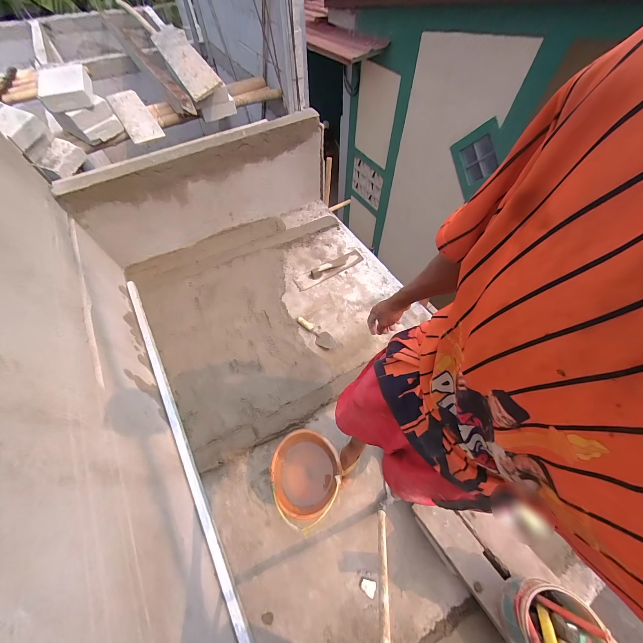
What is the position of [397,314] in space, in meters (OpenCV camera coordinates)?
(0.172, -0.016, 0.614)

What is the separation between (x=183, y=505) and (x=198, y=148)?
2.030 m

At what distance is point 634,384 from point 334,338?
4.480 feet

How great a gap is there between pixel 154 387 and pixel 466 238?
48.71 inches

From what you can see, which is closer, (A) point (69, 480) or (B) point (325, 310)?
(A) point (69, 480)

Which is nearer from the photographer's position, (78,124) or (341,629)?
(341,629)

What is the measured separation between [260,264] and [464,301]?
1446 mm

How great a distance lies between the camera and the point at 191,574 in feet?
2.833

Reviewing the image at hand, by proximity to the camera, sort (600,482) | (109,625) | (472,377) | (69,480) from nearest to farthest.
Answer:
(600,482)
(472,377)
(109,625)
(69,480)

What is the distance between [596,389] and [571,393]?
1.6 cm

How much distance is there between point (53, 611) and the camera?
46.9 cm

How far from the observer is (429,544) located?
1.040 metres

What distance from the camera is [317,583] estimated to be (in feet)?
3.283

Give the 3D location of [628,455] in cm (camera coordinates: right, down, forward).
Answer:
(17.5, 7.6, 15.4)

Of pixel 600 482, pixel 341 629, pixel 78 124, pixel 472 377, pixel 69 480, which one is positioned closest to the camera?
pixel 600 482

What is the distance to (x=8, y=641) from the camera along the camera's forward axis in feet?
1.306

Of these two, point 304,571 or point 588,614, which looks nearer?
point 588,614

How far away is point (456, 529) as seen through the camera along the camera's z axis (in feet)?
3.123

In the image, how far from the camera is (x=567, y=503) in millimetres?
216

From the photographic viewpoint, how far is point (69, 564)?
53.2 cm

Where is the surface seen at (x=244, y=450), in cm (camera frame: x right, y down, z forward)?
(-34.4, 57.6, 120.8)

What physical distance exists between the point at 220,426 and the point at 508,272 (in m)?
1.263

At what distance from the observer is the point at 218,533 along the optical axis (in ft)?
3.410
